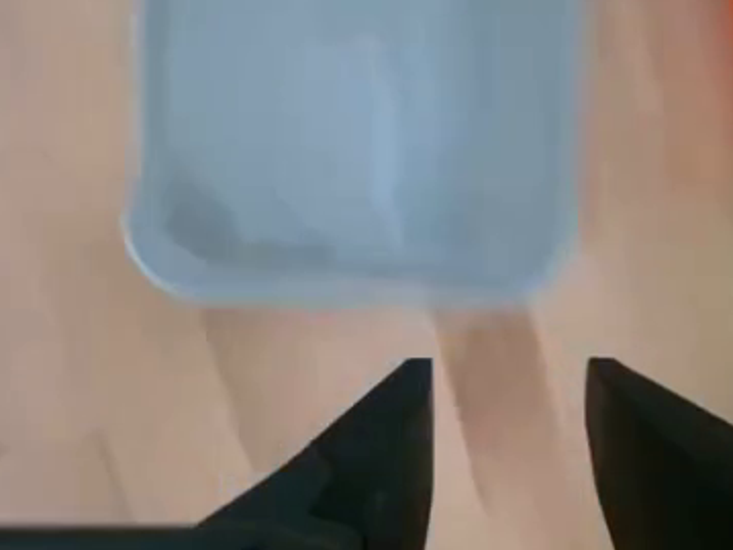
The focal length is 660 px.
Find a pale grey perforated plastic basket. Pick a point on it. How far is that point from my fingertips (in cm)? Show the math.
Where the fingertips would meet: pixel (499, 397), depth ≈ 10.9 cm
Pale grey perforated plastic basket: pixel (358, 111), depth ≈ 27.9 cm
Ahead = object depth - fingertip depth = 27.9 - 10.9 = 17.0 cm
Right of the fingertips ≈ -4.3 cm
Down from the fingertips ≈ -9.1 cm
Total distance = √(ahead² + right² + down²) = √(17.0² + (-4.3)² + (-9.1)²) = 19.8 cm
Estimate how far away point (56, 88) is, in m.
0.238
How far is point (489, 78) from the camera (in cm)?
30.0
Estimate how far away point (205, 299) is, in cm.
26.1
